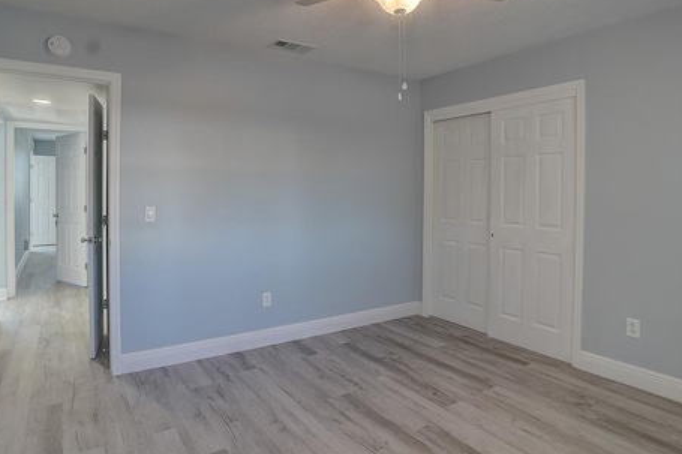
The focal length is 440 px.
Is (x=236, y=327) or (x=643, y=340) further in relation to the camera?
(x=236, y=327)

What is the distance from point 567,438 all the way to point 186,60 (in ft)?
11.5

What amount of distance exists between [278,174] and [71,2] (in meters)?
1.89

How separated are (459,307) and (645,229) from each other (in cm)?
184

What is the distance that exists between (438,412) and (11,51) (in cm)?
349

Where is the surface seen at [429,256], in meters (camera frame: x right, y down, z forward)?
(0.93, 0.31, 4.69)

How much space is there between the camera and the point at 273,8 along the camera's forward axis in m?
2.72

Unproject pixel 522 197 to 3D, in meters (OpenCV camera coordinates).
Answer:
(1.53, -0.26, 3.74)

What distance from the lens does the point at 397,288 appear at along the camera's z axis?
15.2 ft

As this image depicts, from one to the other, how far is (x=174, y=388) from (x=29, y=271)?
18.0 feet

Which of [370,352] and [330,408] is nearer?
[330,408]

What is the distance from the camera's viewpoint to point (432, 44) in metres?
3.42

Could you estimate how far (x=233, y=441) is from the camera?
239 cm

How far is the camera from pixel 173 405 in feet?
9.01

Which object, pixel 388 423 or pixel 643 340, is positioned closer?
pixel 388 423

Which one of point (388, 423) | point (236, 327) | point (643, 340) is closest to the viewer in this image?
point (388, 423)

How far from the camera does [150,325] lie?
327 centimetres

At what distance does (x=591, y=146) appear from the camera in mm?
3249

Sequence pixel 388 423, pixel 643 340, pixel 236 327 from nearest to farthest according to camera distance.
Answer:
1. pixel 388 423
2. pixel 643 340
3. pixel 236 327

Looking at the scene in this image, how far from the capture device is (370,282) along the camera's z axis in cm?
443

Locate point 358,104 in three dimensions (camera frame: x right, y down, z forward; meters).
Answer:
(0.17, -1.21, 4.21)

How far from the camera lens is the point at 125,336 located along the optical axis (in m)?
3.17

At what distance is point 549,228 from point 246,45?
2.85 meters
